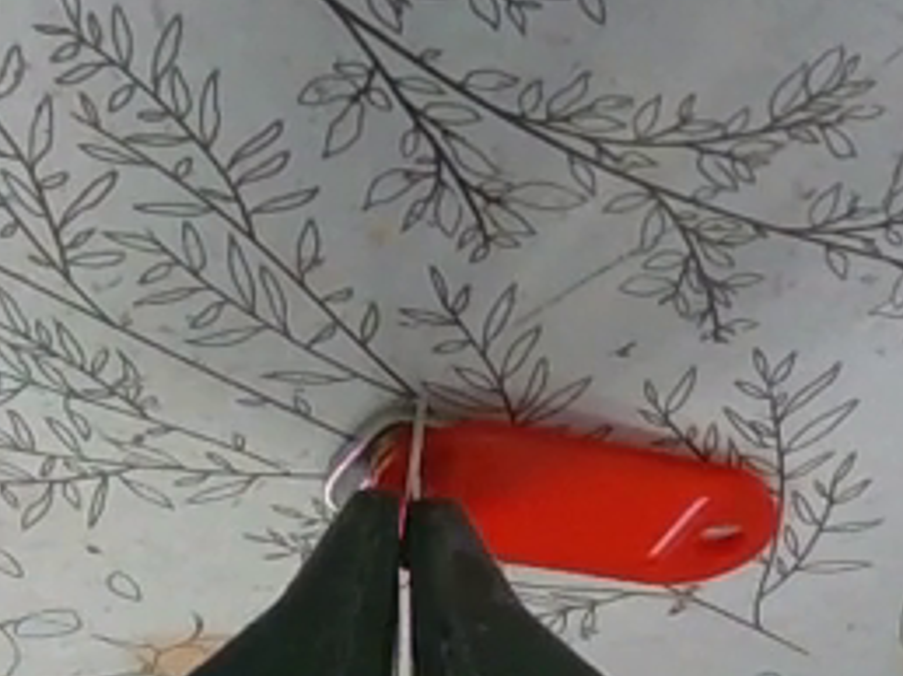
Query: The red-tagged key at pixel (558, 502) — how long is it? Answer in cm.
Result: 4.3 cm
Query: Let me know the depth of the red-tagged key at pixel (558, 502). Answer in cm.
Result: 15.5 cm
